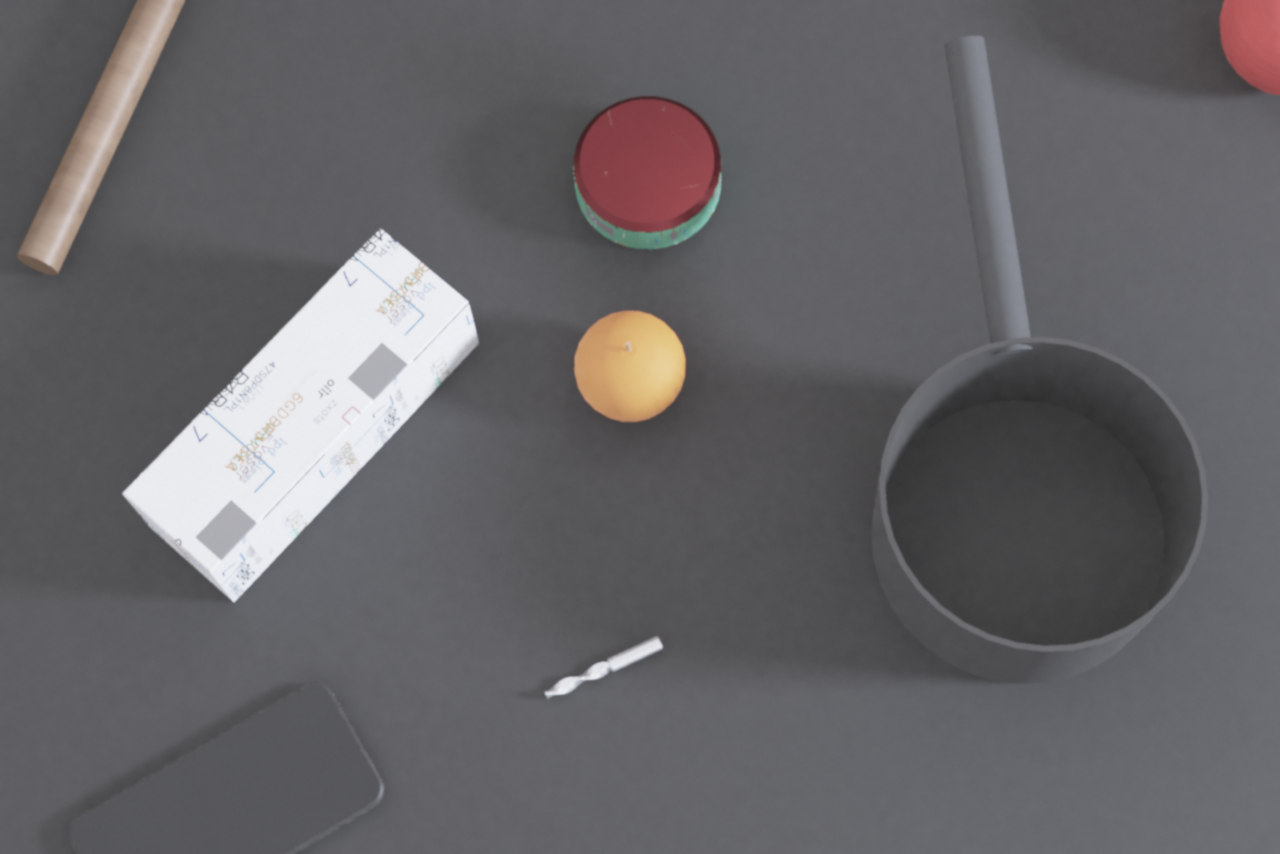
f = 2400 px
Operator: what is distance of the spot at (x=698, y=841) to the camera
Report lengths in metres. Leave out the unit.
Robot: 1.29
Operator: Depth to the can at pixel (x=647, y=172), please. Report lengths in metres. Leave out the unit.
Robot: 1.37
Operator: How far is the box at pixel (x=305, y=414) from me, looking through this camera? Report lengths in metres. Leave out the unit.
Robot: 1.30
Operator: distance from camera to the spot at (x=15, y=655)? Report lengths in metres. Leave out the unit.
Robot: 1.33
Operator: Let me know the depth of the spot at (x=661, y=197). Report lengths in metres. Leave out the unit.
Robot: 1.37
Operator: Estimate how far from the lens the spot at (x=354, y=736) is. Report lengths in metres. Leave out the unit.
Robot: 1.31
